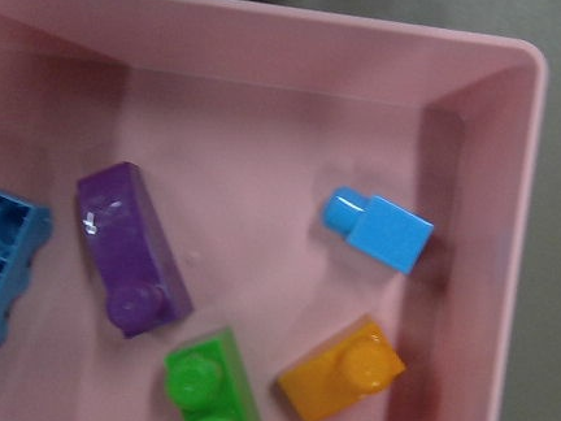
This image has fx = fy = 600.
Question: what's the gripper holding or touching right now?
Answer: No gripper is visible in the photo, and nothing is seen being held.

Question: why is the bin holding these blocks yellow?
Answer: it's pink, not yellow

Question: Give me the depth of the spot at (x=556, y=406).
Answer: 34.4 cm.

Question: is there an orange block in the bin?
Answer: yes, there is

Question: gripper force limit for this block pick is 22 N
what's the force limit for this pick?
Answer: 22 N

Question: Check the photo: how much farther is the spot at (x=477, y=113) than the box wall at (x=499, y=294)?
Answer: by 8.0 cm

